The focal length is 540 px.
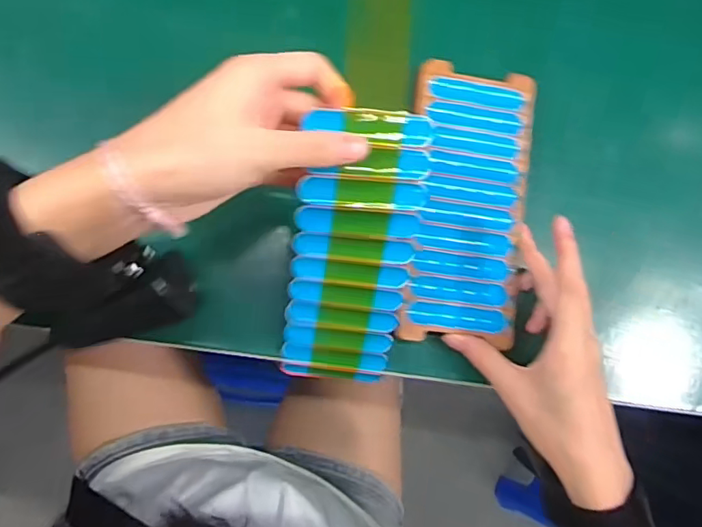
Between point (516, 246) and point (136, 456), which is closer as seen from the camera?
point (516, 246)

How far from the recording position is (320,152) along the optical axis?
24.2 centimetres

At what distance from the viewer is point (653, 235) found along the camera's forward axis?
0.40 m

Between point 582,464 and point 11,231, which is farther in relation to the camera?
point 582,464

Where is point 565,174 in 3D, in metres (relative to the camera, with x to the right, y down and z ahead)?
(0.151, -0.063, 0.383)

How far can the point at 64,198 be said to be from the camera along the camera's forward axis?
0.21 metres

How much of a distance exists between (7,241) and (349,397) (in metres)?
0.41

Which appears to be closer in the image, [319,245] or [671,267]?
[319,245]

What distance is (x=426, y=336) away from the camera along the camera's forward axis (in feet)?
1.10

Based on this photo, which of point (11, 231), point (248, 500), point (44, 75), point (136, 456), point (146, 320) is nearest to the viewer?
point (11, 231)

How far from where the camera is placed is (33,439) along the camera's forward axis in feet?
3.41

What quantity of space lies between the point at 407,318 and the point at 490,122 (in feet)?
0.45

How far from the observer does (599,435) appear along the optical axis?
11.99 inches

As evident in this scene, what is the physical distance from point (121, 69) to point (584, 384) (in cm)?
33.5

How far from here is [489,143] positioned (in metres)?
0.35

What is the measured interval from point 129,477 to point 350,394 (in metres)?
0.22

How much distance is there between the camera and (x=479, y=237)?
0.34 m

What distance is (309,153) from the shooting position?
0.789 ft

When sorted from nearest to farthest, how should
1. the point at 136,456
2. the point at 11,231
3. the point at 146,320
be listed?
the point at 11,231 → the point at 146,320 → the point at 136,456

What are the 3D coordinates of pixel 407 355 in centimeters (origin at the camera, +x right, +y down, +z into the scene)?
(3.5, 5.7, 33.8)

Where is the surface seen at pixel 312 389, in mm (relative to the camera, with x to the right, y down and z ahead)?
(-41, 135, 582)

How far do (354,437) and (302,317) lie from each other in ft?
0.97

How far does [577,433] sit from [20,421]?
41.47 inches
